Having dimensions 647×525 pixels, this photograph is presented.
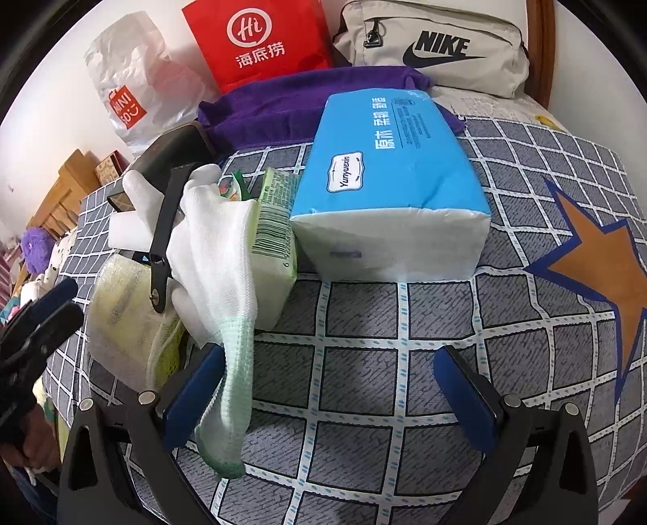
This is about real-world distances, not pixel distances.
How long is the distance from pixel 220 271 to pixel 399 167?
0.087 metres

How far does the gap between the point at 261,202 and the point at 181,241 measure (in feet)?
0.156

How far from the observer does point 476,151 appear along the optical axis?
18.1cm

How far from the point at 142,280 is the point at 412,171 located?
17.7 centimetres

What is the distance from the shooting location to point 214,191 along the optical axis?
0.384ft

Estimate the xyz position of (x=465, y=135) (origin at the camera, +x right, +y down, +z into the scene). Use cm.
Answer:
(13.9, -14.1, 19.6)

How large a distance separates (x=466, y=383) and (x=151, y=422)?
10.5 centimetres

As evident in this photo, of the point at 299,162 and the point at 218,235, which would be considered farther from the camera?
the point at 299,162

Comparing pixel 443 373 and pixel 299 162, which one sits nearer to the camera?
pixel 443 373

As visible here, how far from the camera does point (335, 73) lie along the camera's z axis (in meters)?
0.309

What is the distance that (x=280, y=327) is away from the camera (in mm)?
136

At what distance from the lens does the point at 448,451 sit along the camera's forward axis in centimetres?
7.9

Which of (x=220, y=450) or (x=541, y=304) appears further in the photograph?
(x=541, y=304)

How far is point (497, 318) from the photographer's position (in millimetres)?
106

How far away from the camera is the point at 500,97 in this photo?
0.875 ft

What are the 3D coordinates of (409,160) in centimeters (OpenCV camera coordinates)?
(3.7, -5.3, 10.2)

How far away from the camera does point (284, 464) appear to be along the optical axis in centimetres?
9.7
